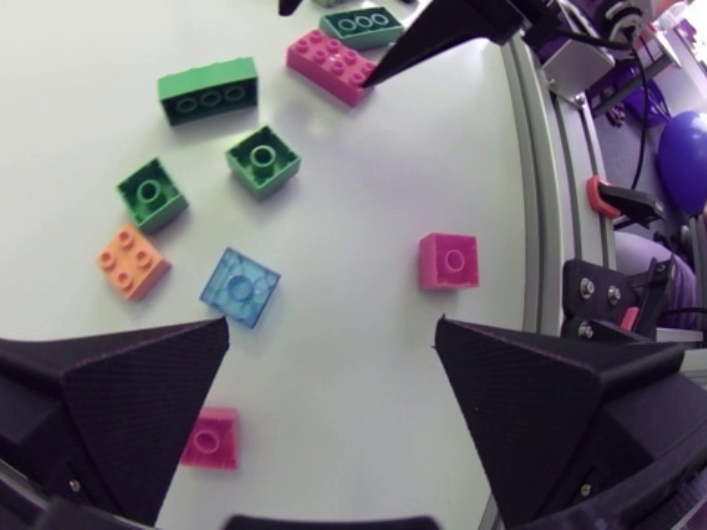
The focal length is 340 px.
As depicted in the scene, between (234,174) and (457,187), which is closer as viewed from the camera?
(234,174)

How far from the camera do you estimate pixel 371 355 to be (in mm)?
192

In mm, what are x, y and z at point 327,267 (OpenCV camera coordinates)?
(-15, 1, 194)

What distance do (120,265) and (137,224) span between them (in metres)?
0.025

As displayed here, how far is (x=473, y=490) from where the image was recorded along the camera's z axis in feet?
0.630

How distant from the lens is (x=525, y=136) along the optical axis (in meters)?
0.244

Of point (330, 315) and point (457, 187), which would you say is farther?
point (457, 187)

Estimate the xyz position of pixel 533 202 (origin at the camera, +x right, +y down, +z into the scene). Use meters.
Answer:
(0.141, -0.045, 0.229)

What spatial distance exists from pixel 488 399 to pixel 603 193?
22.2cm

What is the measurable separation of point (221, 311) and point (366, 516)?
161 mm

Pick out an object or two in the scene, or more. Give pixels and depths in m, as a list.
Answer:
- small blue brick (239, 287): 0.164 m

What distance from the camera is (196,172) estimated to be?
0.184 metres

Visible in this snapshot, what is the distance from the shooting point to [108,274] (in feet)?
0.474

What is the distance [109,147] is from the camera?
0.171 meters

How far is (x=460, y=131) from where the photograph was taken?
0.238 m

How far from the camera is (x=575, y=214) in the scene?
0.690 feet

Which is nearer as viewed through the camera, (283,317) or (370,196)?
(283,317)

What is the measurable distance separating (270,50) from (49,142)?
18.7 centimetres
